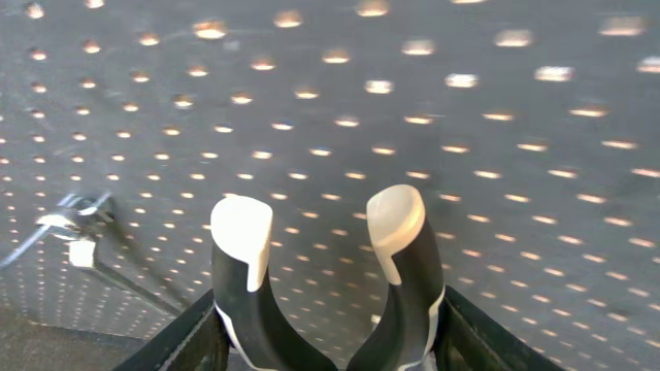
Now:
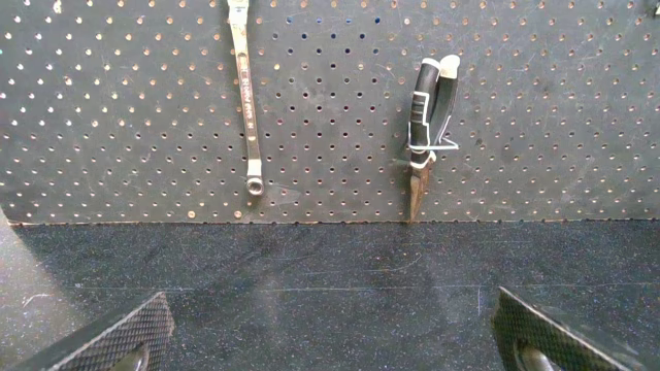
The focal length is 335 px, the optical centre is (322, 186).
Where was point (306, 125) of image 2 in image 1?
hidden
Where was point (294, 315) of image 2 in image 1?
out of view
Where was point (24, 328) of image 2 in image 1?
out of view
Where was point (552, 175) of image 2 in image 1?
out of view
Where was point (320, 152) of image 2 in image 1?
hidden
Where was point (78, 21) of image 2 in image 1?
out of view
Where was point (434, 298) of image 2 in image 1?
out of view
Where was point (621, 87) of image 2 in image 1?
out of view
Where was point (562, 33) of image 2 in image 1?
out of view
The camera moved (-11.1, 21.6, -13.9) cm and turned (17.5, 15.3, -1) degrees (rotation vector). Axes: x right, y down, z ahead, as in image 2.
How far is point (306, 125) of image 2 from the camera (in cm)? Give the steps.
Same point in image 1: hidden, so can't triangulate
Depth by eye ≈ 33.2 cm
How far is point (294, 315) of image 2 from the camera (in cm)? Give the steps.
Same point in image 1: out of view, so can't triangulate
Depth by eye ≈ 27.3 cm
